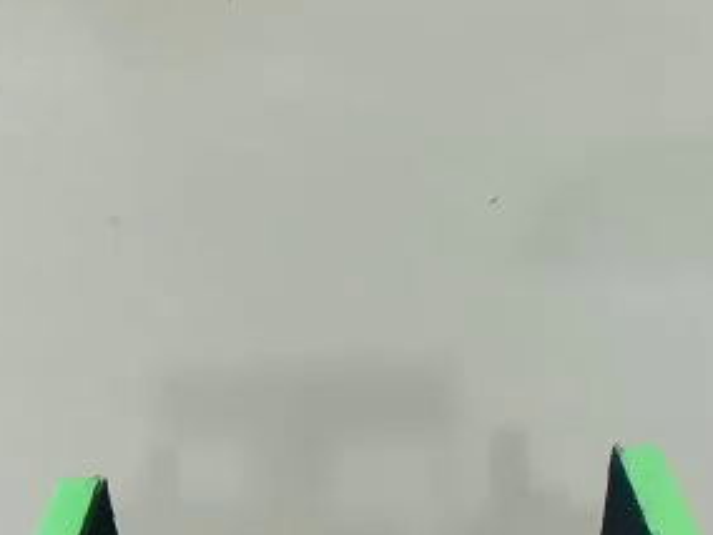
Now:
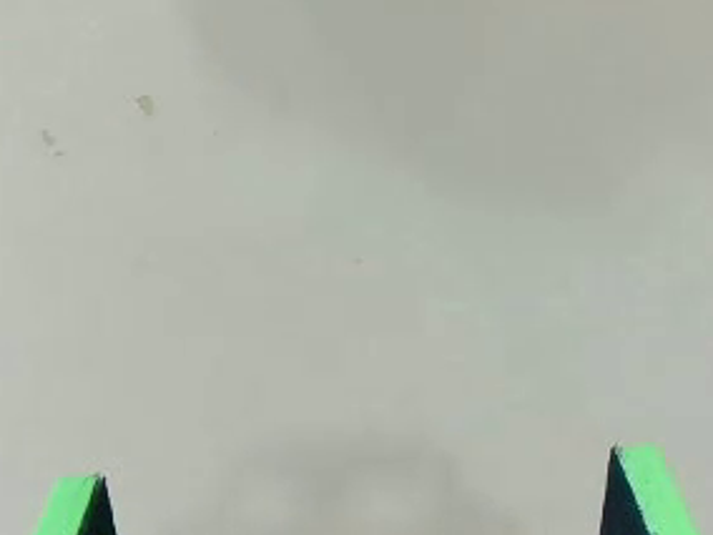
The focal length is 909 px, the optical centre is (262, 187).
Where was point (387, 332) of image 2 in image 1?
[552, 318]
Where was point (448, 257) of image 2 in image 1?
[645, 185]
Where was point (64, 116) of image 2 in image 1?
out of view
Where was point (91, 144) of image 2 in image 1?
[30, 23]
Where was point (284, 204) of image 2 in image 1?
[361, 104]
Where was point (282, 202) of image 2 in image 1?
[357, 100]
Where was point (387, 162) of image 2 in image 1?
[533, 28]
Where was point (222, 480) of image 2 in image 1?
out of view
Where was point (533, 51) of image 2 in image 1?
out of view
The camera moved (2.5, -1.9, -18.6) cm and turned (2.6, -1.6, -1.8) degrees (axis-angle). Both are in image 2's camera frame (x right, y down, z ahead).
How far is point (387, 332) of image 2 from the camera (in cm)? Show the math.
In image 1: (552, 318)
Lens distortion: too large to triangulate
Depth: about 41.6 cm
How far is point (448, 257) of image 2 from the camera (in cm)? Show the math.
In image 1: (645, 185)
Lens distortion: too large to triangulate
Depth: about 41.7 cm
